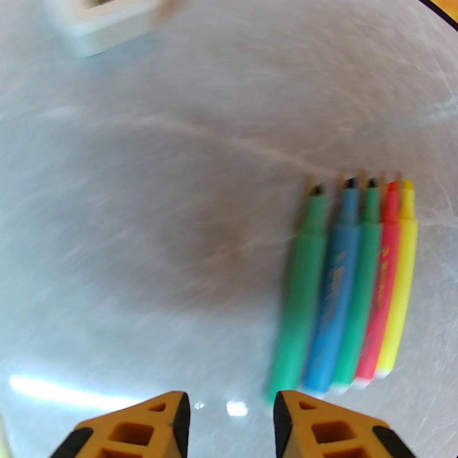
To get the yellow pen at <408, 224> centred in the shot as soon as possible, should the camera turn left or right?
right

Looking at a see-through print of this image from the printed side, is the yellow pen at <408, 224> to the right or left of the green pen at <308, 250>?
right

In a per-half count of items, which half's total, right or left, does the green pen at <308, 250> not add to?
left

